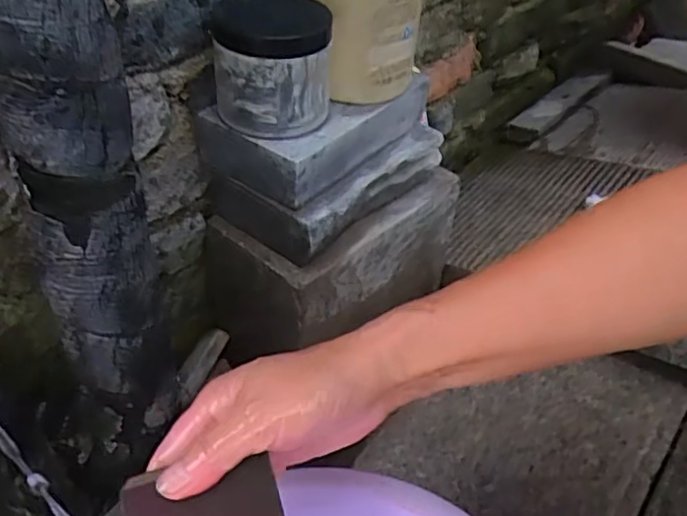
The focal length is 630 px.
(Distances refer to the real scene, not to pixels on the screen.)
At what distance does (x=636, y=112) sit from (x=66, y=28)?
901mm

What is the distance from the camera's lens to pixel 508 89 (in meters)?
0.976

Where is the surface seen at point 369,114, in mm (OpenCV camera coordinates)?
(22, -122, 536)

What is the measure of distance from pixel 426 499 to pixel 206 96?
13.90 inches

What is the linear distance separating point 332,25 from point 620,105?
71.4 centimetres

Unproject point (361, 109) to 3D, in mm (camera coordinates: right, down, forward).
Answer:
(15, -127, 542)

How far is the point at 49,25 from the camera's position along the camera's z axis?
32.9 centimetres

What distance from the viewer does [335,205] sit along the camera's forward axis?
51.9 cm

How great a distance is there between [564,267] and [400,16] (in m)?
0.283

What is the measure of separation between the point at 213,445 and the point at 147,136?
29.4cm

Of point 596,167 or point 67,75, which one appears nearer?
point 67,75

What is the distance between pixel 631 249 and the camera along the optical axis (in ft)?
0.995

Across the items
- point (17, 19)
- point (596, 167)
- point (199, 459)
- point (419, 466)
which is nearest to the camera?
point (199, 459)

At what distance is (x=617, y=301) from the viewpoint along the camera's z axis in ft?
1.007

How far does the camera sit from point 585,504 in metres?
0.531

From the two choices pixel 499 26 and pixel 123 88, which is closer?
pixel 123 88

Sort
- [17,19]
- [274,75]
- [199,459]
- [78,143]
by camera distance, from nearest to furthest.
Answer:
[199,459] < [17,19] < [78,143] < [274,75]

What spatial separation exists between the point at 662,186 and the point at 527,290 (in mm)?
84

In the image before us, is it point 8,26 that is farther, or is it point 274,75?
point 274,75

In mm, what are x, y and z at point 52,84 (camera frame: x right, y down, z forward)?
(-159, -95, 348)

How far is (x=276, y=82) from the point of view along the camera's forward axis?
46.2 cm

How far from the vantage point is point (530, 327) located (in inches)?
12.21

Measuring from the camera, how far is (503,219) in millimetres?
788
